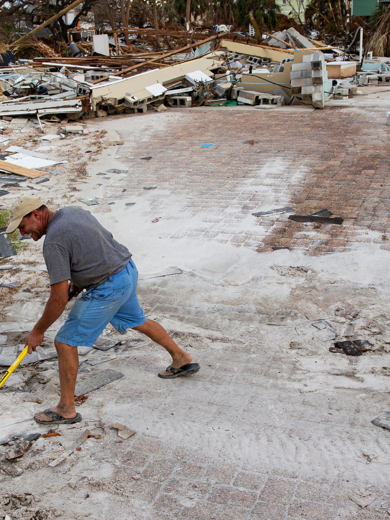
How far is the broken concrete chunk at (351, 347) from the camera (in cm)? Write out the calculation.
Opposite edges: (329, 348), (374, 346)
Physical size ≈ 36.0 cm
Apparent size = sqrt((374 - 329)^2 + (348 - 346)^2) = 45 px
Focal length ≈ 580 px
Distance from the camera = focal length * physical size / apparent size = 580 * 36.0 / 45 = 464.0 cm
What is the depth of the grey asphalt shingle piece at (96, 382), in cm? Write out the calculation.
Opposite edges: (74, 395), (121, 373)
Physical size ≈ 39.6 cm
Apparent size = sqrt((121 - 74)^2 + (395 - 373)^2) = 52 px
Distance from the camera = focal length * physical size / apparent size = 580 * 39.6 / 52 = 441.7 cm
